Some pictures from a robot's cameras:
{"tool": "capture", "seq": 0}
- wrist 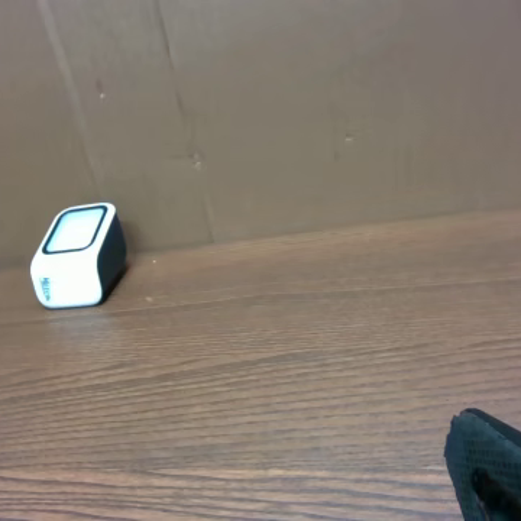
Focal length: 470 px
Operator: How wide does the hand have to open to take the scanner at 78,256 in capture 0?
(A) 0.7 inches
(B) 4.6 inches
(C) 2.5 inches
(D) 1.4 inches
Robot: B
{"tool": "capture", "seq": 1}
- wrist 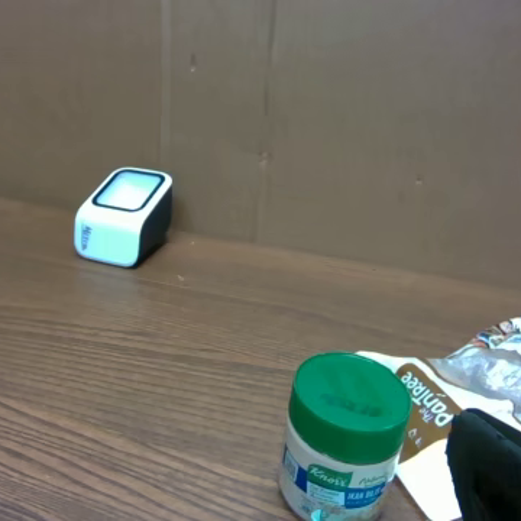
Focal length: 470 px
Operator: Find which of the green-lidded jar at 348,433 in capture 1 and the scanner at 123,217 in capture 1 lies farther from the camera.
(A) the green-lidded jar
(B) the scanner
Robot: B
